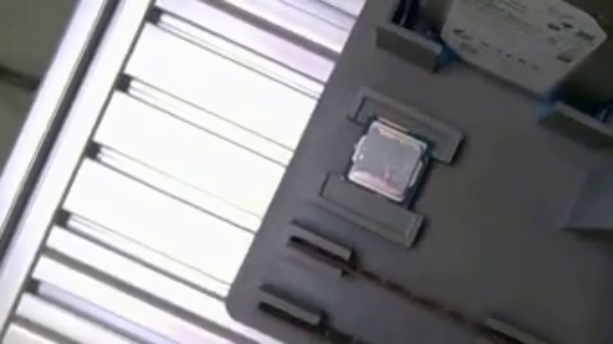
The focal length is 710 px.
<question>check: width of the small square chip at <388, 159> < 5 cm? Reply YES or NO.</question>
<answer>YES.</answer>
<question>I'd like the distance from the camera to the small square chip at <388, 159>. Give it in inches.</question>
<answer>Approximately 14.0 in.</answer>
